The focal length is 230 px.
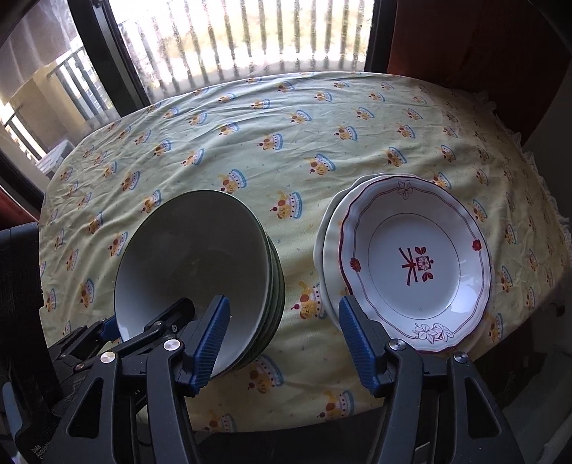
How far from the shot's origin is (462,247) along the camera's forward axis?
19.8 cm

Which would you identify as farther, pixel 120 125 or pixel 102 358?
pixel 120 125

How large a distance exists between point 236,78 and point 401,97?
1.89 metres

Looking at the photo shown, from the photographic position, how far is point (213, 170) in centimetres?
29.6

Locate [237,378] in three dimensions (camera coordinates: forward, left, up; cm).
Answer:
(18.3, 4.6, -13.9)

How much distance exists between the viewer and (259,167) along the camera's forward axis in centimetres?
29.6

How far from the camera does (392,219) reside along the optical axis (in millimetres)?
222

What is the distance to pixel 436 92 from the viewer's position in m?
0.41

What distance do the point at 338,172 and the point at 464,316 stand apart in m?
0.23

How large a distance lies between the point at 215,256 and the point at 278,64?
84.84 inches

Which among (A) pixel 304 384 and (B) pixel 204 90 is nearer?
(A) pixel 304 384

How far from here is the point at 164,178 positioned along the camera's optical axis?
0.29 metres

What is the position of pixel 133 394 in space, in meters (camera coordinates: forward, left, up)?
(0.058, 0.061, -0.064)

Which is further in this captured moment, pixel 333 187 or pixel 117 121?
pixel 117 121

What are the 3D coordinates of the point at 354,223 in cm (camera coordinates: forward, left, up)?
(19.7, -6.1, 0.8)

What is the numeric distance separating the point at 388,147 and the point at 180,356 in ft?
1.17

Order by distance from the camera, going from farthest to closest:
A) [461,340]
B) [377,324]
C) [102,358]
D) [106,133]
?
1. [106,133]
2. [461,340]
3. [377,324]
4. [102,358]

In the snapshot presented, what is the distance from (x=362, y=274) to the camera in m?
0.18

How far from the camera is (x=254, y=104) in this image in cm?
37.0

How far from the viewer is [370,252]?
8.19 inches

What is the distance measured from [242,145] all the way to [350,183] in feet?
0.54

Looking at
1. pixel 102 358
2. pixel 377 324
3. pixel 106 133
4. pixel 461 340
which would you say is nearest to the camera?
pixel 102 358

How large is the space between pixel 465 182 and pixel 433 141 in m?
0.09
